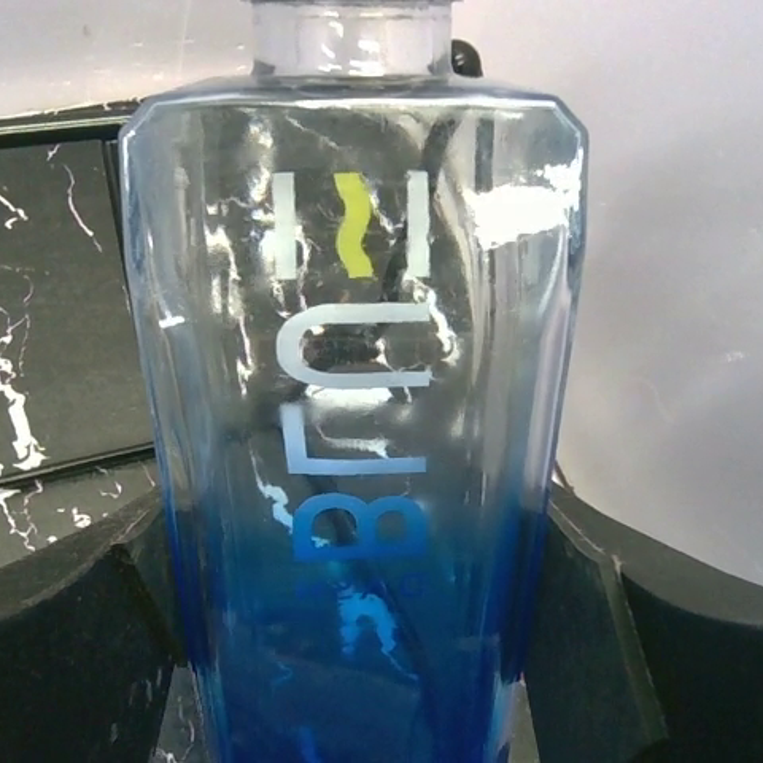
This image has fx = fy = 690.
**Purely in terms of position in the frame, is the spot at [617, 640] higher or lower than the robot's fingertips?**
The spot at [617, 640] is lower in the frame.

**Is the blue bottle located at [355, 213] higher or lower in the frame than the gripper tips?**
In the frame, the blue bottle located at [355, 213] appears higher than the gripper tips.

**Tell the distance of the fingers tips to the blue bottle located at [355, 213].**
The fingertips are 2.5 inches from the blue bottle located at [355, 213].

